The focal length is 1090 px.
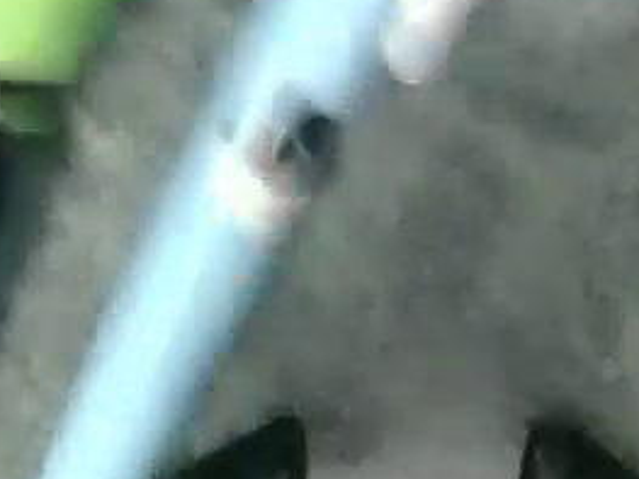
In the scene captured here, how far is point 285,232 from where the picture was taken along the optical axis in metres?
0.107

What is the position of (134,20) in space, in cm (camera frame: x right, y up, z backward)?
(-1.7, 2.0, -10.0)

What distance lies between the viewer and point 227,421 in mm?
121

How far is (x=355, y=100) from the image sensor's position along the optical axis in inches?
3.92

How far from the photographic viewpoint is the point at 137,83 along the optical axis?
4.05 inches

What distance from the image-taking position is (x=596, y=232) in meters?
0.103

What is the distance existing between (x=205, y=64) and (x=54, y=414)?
46 mm

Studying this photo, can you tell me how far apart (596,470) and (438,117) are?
0.134 feet

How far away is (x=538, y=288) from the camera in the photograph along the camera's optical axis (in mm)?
107

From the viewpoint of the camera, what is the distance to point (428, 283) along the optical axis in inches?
4.24

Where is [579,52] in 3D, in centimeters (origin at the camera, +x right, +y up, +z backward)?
(2.3, 1.6, -9.5)

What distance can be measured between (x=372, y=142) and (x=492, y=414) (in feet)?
0.112

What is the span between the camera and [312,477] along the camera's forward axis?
0.402 ft

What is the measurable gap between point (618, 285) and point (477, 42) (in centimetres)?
2.9

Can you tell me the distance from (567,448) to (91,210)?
0.055 meters

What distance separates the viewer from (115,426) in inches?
4.69

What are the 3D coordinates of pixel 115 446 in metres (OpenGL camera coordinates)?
(-0.022, -0.022, -0.120)

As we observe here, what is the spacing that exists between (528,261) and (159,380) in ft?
0.133
